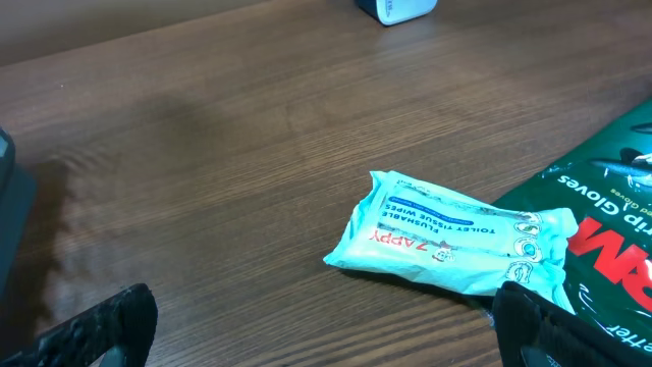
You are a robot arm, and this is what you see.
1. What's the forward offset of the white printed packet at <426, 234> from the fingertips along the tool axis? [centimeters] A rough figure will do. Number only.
8
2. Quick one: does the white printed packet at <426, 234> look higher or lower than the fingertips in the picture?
higher
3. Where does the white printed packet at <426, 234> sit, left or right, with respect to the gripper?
right
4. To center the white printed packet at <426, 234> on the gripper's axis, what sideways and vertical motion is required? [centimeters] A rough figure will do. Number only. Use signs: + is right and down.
[6, 3]
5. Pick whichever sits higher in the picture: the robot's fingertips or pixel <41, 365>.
the robot's fingertips
